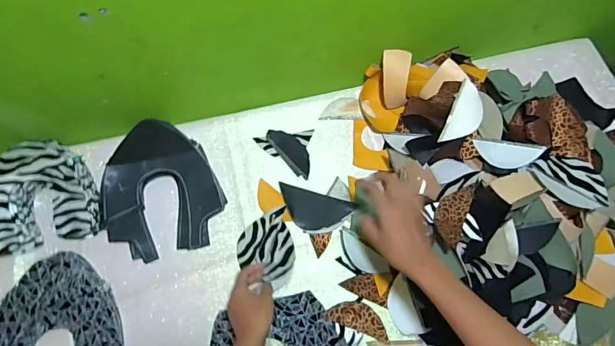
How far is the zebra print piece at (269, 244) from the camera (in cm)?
65.7
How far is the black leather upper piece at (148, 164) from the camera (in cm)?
68.4
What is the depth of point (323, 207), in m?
0.677
